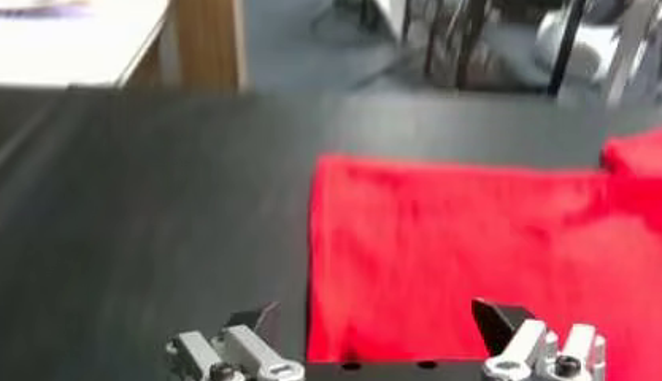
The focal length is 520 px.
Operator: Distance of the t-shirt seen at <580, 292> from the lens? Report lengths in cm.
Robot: about 36.9 centimetres
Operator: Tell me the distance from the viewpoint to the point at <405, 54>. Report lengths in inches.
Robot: about 117.4 inches
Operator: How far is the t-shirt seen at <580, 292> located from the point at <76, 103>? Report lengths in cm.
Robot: about 52.3 centimetres
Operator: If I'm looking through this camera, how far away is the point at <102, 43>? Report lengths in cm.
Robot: about 74.4 centimetres
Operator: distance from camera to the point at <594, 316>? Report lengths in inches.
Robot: about 13.8 inches
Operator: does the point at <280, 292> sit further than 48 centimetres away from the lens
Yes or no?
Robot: no
